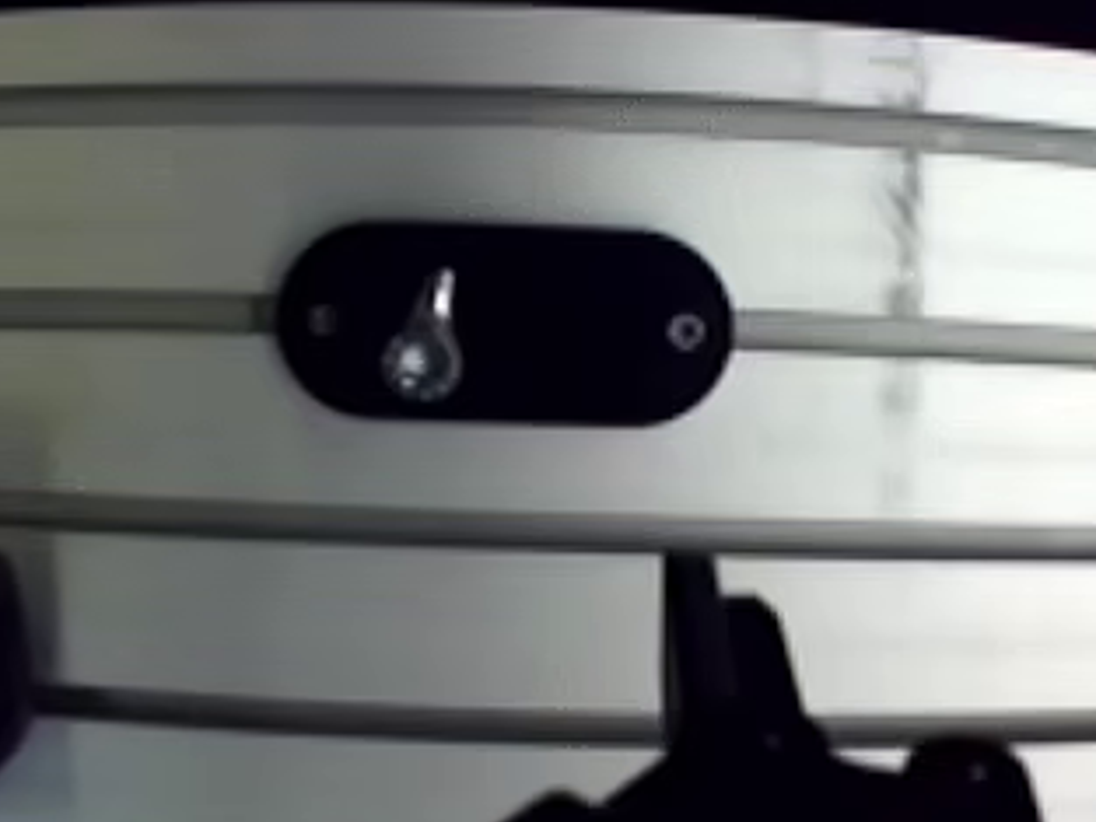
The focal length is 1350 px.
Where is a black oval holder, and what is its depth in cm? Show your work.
Location: (593, 316)
Edge pixels: (274, 316), (729, 332)
Size in the image = √((729 - 274)² + (332 - 316)²) = 455 px
True size ≈ 10.4 cm
Distance = focal length × true size / size in the image = 1350 × 10.4 / 455 = 30.9 cm
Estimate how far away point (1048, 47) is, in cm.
30.7
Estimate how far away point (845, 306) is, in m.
0.314
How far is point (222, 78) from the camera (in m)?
0.303
